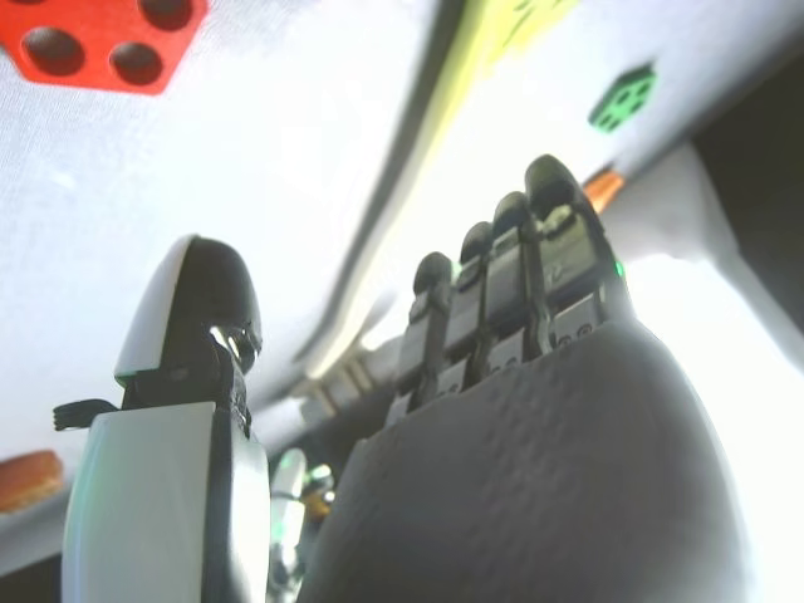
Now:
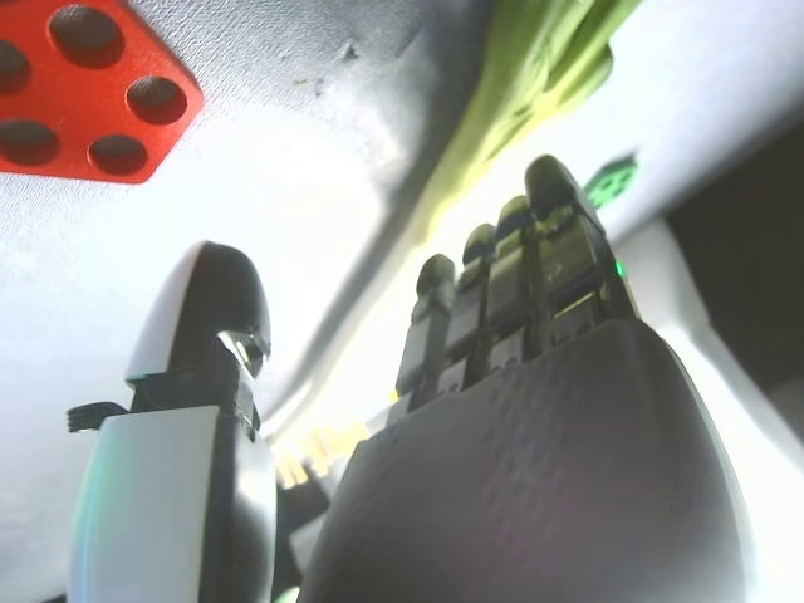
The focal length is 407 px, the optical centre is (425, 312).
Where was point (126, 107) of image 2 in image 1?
[139, 12]
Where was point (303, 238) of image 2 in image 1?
[314, 157]
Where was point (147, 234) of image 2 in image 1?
[169, 151]
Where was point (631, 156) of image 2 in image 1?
[648, 64]
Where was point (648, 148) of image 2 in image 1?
[667, 56]
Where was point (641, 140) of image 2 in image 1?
[656, 45]
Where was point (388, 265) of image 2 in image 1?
[399, 187]
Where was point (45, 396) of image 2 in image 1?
[95, 319]
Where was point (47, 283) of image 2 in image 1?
[86, 201]
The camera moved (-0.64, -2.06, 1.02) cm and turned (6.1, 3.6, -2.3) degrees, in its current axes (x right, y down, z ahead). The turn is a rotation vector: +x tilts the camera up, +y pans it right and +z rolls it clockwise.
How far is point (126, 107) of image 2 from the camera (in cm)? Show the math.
In image 1: (139, 12)
Lens distortion: small
Without the rotation = (139, 12) rotated by (-6.1, -3.6, 2.3) degrees = (133, 52)
Shift in y = 52 - 107 = -55 px
Pixels from centre = 52 - 312 = -260 px
Depth = (focal length * move down - pixels from centre * move ahead) / shift = (407 * (-2.06) - (-260) * 1.02) / (-55) = (-838.42 - (-265.2)) / (-55) = -573.22 / (-55) = 10.4 cm
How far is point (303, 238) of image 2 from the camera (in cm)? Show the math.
In image 1: (314, 157)
Lens distortion: small
Without the rotation = (314, 157) rotated by (-6.1, -3.6, 2.3) degrees = (296, 198)
Shift in y = 198 - 238 = -40 px
Pixels from centre = 198 - 312 = -114 px
Depth = (focal length * move down - pixels from centre * move ahead) / shift = (407 * (-2.06) - (-114) * 1.02) / (-40) = (-838.42 - (-116.28)) / (-40) = -722.14 / (-40) = 18.1 cm
